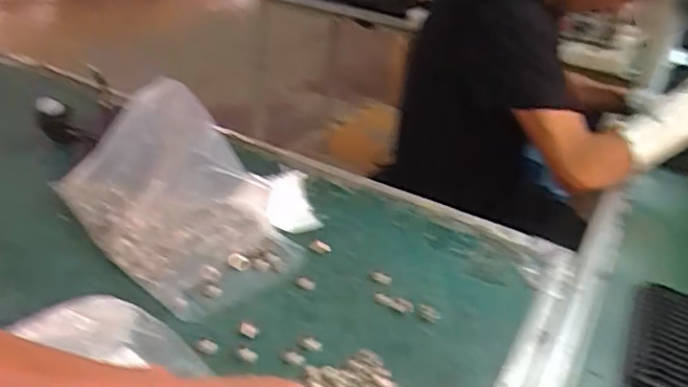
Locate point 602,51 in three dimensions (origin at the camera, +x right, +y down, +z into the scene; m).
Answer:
(0.628, -0.343, 1.469)

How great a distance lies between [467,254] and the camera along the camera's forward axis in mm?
712

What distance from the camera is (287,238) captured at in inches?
25.98

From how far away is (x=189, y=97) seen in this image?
27.78 inches

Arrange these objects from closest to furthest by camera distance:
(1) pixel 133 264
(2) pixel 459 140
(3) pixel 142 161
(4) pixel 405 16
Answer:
(1) pixel 133 264
(3) pixel 142 161
(2) pixel 459 140
(4) pixel 405 16

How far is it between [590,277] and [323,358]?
13.94 inches

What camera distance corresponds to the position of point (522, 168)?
1.52 metres

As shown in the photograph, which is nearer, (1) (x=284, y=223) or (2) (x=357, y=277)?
(2) (x=357, y=277)

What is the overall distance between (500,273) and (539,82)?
2.461ft

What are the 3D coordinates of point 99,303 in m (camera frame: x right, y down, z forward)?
(-0.204, 0.092, 0.507)

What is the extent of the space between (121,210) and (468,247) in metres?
0.40

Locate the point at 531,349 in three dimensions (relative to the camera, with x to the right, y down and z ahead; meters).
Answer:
(0.179, 0.149, 0.577)

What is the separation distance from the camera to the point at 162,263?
1.987ft

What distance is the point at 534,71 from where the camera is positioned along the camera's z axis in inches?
50.19

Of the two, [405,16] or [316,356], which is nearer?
[316,356]

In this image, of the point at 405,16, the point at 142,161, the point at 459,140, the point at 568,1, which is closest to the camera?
the point at 142,161

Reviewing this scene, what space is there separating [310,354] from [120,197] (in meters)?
0.30

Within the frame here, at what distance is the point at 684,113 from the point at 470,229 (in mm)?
410

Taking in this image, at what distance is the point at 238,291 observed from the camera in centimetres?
60.3

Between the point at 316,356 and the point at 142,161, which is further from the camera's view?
the point at 142,161

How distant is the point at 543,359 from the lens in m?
0.57

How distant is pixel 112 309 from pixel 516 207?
1.30m

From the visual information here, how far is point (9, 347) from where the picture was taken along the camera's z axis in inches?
14.10
